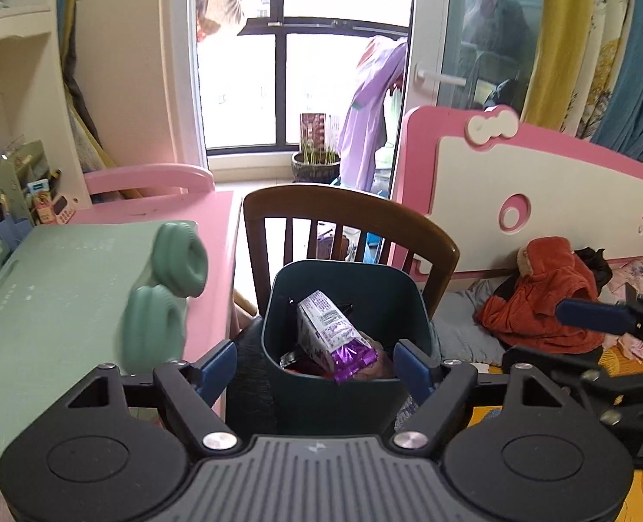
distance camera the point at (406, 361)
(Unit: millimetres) Close to 126 millimetres.
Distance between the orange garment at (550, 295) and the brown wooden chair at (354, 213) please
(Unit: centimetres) Looks like 49.1 centimetres.
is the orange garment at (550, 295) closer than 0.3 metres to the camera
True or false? False.
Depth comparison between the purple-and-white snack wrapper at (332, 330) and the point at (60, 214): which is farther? I think the point at (60, 214).
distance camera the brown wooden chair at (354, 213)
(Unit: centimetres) The camera is 63.9 centimetres from the brown wooden chair at (354, 213).
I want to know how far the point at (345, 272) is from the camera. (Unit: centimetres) Around 53.3 centimetres.
